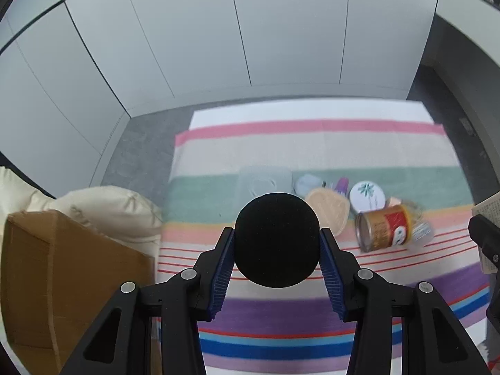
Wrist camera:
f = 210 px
I'm wondering whether the black round sponge ball is less wide than 2.4 centimeters.
Answer: No
Identify the one closer to the camera: the striped cloth or the black round sponge ball.
Answer: black round sponge ball
